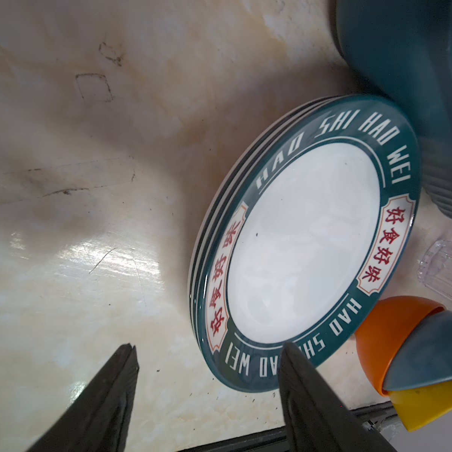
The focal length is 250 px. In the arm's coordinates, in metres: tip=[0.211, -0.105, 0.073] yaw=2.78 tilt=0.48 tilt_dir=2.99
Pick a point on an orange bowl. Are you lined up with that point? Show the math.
Orange bowl: at (388, 332)
Spot straight below the gripper: (149, 268)
Gap right in the picture ≈ 0.228 m
Gap up in the picture ≈ -0.115 m
Picture right, in the arm's axes = (cos(yaw), sin(yaw)) = (cos(2.78), sin(2.78)) = (-0.935, 0.354)
Picture up, in the arm's axes = (-sin(yaw), cos(yaw)) = (-0.354, -0.935)
Move = gap right * picture right + gap up * picture up = 0.228 * (-0.935, 0.354) + (-0.115) * (-0.354, -0.935) = (-0.172, 0.188) m
New position = tip + move = (0.211, -0.105) + (-0.172, 0.188) = (0.039, 0.083) m
Distance to move = sqrt((-0.172)^2 + 0.188^2) = 0.255 m
Lined up (within 0.02 m)? 0.255 >= 0.02, so no
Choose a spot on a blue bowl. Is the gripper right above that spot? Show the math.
Blue bowl: at (443, 353)
Spot straight below the gripper: (149, 268)
Gap right in the picture ≈ 0.233 m
Gap up in the picture ≈ -0.103 m
Picture right, in the arm's axes = (cos(yaw), sin(yaw)) = (cos(2.78), sin(2.78)) = (-0.935, 0.354)
Picture up, in the arm's axes = (-sin(yaw), cos(yaw)) = (-0.354, -0.935)
Move = gap right * picture right + gap up * picture up = 0.233 * (-0.935, 0.354) + (-0.103) * (-0.354, -0.935) = (-0.181, 0.179) m
New position = tip + move = (0.211, -0.105) + (-0.181, 0.179) = (0.030, 0.074) m
Distance to move = sqrt((-0.181)^2 + 0.179^2) = 0.255 m
Lined up (within 0.02 m)? 0.255 >= 0.02, so no
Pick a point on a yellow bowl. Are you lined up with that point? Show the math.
Yellow bowl: at (443, 394)
Spot straight below the gripper: (149, 268)
Gap right in the picture ≈ 0.217 m
Gap up in the picture ≈ -0.126 m
Picture right, in the arm's axes = (cos(yaw), sin(yaw)) = (cos(2.78), sin(2.78)) = (-0.935, 0.354)
Picture up, in the arm's axes = (-sin(yaw), cos(yaw)) = (-0.354, -0.935)
Move = gap right * picture right + gap up * picture up = 0.217 * (-0.935, 0.354) + (-0.126) * (-0.354, -0.935) = (-0.158, 0.195) m
New position = tip + move = (0.211, -0.105) + (-0.158, 0.195) = (0.053, 0.090) m
Distance to move = sqrt((-0.158)^2 + 0.195^2) = 0.251 m
Lined up (within 0.02 m)? 0.251 >= 0.02, so no
